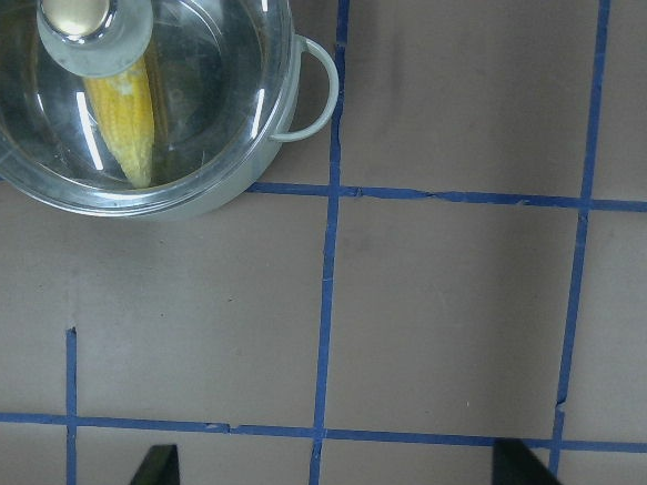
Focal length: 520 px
[request] In a straight line, how far is the corn near 127,117 from the fingertips, in inches? Format: JSON
[reply] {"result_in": 12.7}
